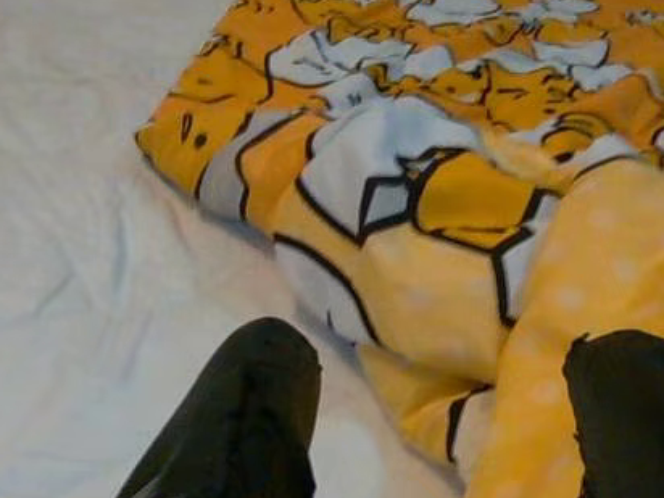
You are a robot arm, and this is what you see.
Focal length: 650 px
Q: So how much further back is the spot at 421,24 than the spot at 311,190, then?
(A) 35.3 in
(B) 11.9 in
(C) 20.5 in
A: C
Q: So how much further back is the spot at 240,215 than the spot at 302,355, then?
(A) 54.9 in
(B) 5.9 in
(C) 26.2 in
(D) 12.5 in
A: D
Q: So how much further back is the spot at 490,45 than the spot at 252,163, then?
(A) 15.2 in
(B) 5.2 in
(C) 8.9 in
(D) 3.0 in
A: A
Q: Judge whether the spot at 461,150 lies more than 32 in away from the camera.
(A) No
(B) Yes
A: A
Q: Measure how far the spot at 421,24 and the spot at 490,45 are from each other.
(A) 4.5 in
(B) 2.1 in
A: A
